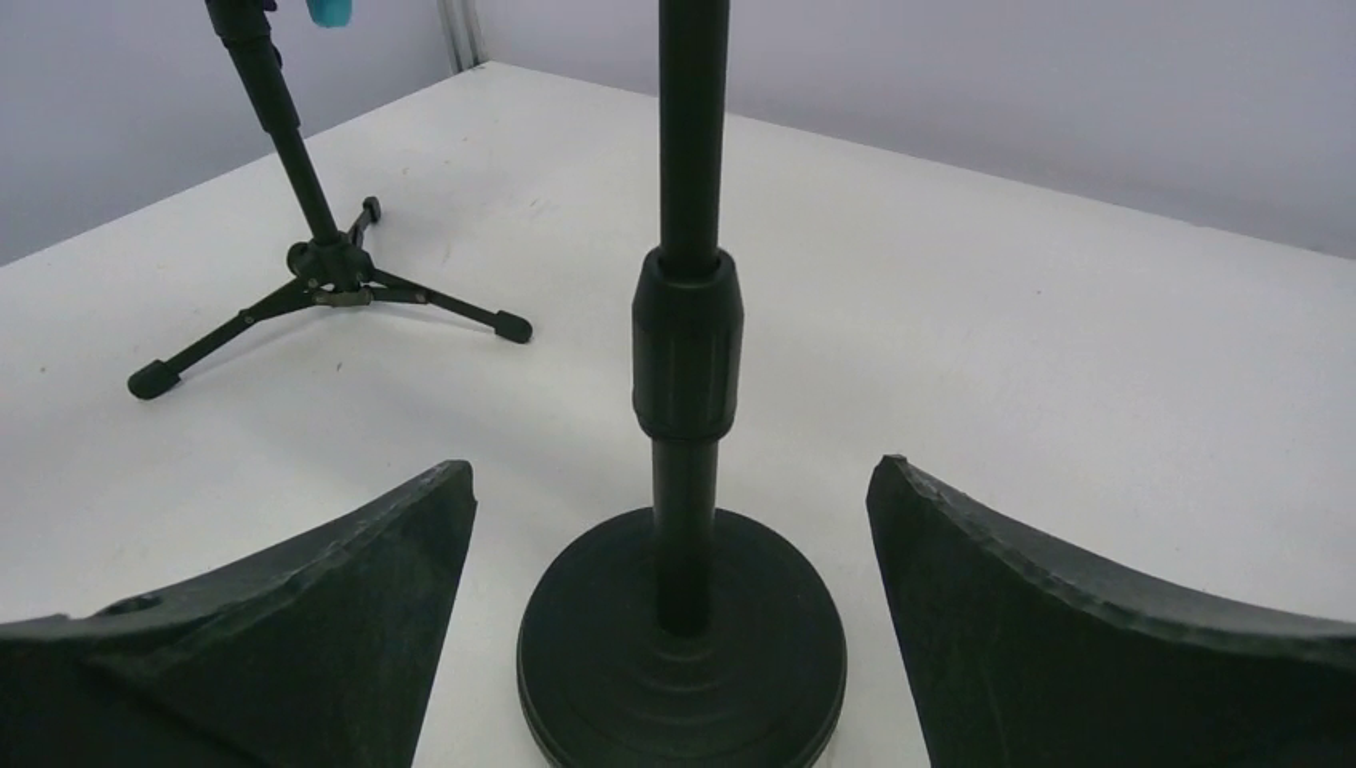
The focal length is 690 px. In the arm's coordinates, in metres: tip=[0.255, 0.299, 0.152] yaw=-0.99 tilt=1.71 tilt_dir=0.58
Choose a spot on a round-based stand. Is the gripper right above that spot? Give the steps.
Round-based stand: at (642, 696)
Going straight down, the gripper lands at: (695, 719)
Offset right in the picture ≈ -0.019 m
Offset up in the picture ≈ 0.008 m
Picture right, in the arm's axes = (cos(yaw), sin(yaw)) = (cos(-0.99), sin(-0.99)) = (0.549, -0.836)
Picture up, in the arm's axes = (-sin(yaw), cos(yaw)) = (0.836, 0.549)
Move = offset right × picture right + offset up × picture up = -0.019 × (0.549, -0.836) + 0.008 × (0.836, 0.549) = (-0.004, 0.020) m
New position = tip + move = (0.255, 0.299) + (-0.004, 0.020) = (0.251, 0.319) m
Distance to move = √((-0.004)² + 0.020²) = 0.02040 m
Lined up (within 0.02 m)? 0.02040 ≥ 0.02, so no
